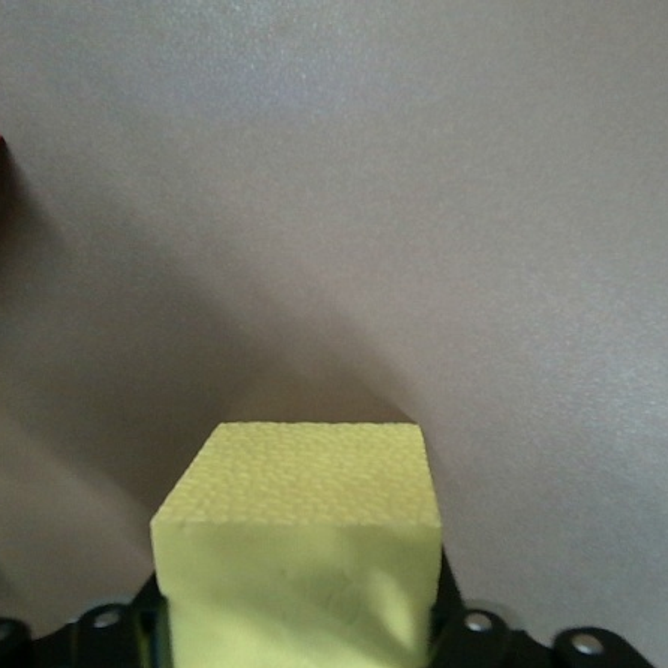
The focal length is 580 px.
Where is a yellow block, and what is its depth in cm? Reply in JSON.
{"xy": [297, 535], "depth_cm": 11.8}
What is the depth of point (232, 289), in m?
0.163
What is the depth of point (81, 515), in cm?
18.5
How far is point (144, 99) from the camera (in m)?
0.152
